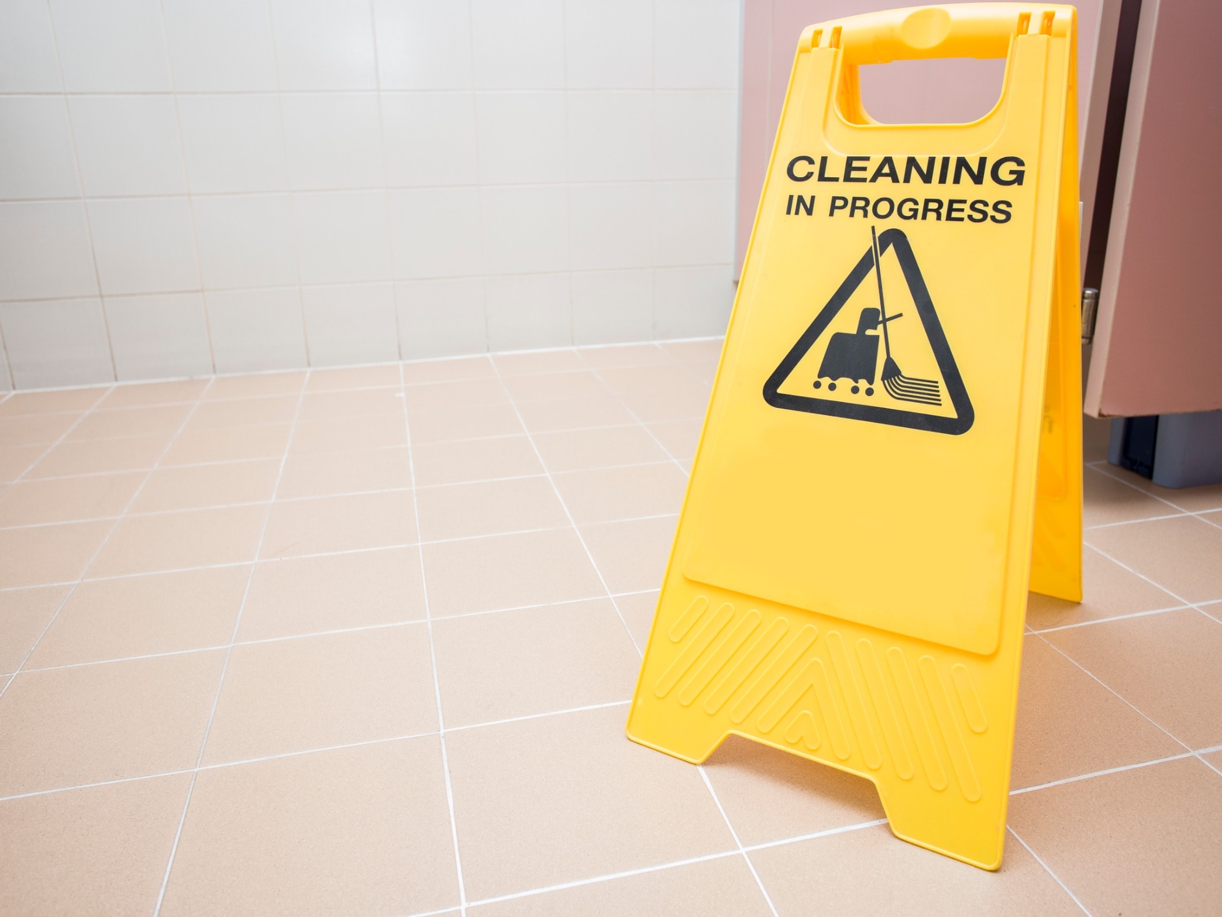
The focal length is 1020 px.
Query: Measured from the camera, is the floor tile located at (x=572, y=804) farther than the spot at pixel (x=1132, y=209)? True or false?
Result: False.
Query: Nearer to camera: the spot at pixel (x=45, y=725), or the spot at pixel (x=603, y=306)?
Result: the spot at pixel (x=45, y=725)
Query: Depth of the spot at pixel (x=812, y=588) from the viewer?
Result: Depth: 761 millimeters.
